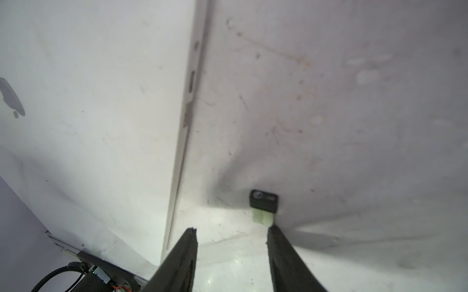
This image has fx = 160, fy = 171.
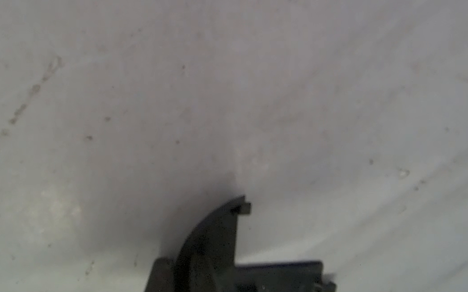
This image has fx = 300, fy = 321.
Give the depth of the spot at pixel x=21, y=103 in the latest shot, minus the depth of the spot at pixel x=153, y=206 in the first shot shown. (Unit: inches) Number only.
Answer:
-1.7
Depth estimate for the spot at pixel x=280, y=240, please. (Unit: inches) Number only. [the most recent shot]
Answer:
4.3
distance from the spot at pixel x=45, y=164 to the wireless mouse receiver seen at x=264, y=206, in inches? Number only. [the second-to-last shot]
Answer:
8.8
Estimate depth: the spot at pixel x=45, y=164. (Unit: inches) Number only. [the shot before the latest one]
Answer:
6.6
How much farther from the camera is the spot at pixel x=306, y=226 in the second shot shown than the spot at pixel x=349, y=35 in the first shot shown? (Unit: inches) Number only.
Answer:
2.4
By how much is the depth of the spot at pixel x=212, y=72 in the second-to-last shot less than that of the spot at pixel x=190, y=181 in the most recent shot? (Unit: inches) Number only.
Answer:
0.9
